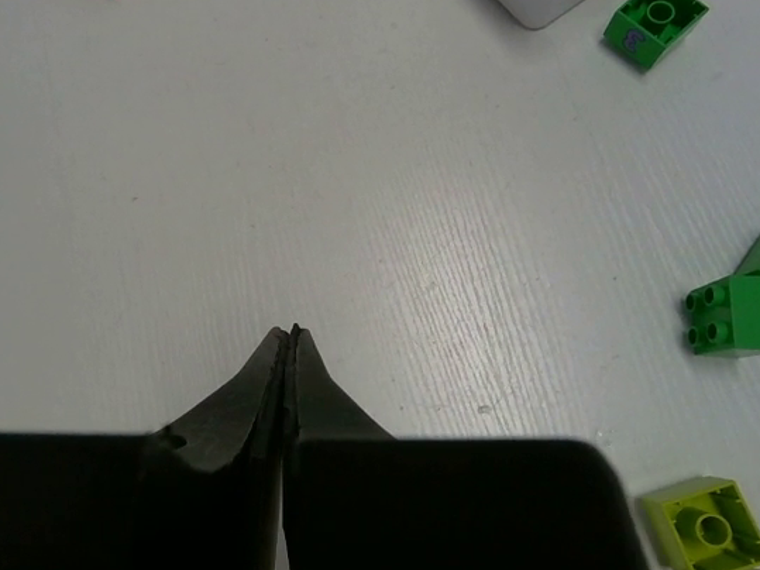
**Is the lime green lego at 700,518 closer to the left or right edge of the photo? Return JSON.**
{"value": "right"}

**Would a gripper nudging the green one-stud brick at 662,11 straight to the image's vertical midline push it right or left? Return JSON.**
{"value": "left"}

